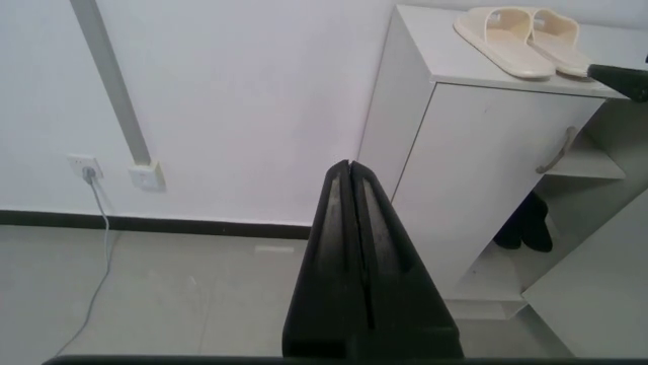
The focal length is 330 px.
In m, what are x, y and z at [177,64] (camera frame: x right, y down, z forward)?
(-0.260, -0.222, 0.598)

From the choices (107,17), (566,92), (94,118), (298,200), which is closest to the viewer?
(566,92)

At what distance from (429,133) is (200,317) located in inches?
27.04

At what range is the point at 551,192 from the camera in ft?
2.423

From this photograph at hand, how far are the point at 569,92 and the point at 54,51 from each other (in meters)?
0.795

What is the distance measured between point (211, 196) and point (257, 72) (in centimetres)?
35.8

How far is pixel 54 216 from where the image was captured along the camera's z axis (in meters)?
0.864

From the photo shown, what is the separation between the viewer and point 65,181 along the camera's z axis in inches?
30.97

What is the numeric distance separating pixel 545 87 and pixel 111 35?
0.662 m

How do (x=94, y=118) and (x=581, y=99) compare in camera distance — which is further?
(x=94, y=118)

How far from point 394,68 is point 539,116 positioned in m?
0.211

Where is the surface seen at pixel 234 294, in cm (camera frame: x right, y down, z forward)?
(-22.0, 27.3, 83.9)

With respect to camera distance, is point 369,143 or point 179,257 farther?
point 179,257

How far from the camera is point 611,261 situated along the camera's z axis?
0.594 metres

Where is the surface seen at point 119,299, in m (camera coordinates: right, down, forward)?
(-0.489, 0.274, 0.800)

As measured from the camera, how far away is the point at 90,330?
2.465 ft

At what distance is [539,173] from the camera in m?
0.479

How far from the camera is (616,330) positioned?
0.608 metres

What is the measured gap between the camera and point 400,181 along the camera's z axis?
471 millimetres

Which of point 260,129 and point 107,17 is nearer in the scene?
point 107,17

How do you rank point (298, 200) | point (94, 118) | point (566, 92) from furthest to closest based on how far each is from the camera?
1. point (298, 200)
2. point (94, 118)
3. point (566, 92)

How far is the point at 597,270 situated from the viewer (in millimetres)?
619

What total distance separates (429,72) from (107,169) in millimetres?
738
